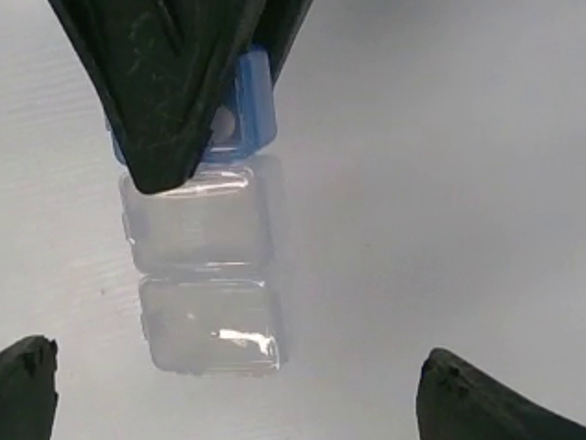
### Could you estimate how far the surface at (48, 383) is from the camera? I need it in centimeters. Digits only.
14.3

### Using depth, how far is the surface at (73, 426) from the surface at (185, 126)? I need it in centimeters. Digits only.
27.0

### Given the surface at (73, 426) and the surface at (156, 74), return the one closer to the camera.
surface at (156, 74)

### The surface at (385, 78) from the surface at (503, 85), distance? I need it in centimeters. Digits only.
6.4

